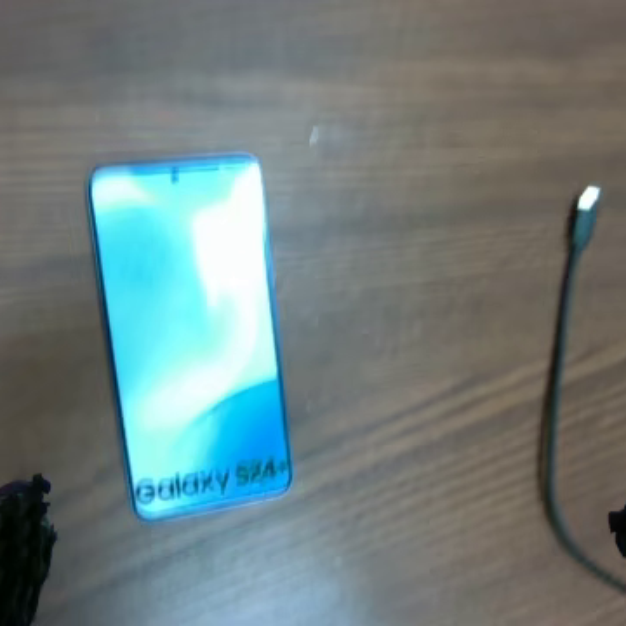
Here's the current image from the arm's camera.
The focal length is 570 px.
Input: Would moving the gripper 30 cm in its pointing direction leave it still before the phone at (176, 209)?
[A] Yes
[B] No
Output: [B]
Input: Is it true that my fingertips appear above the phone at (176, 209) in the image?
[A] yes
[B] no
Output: [B]
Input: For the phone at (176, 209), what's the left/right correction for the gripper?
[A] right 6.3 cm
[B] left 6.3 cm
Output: [B]
